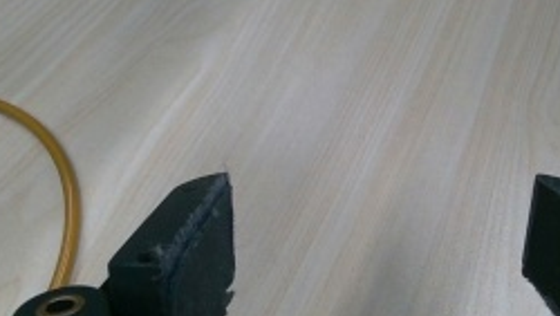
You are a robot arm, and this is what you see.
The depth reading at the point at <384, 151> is 20 centimeters.
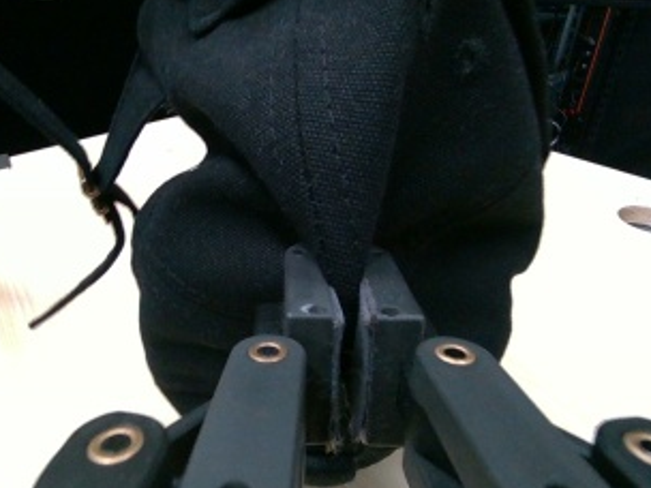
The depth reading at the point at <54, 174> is 51 centimeters.
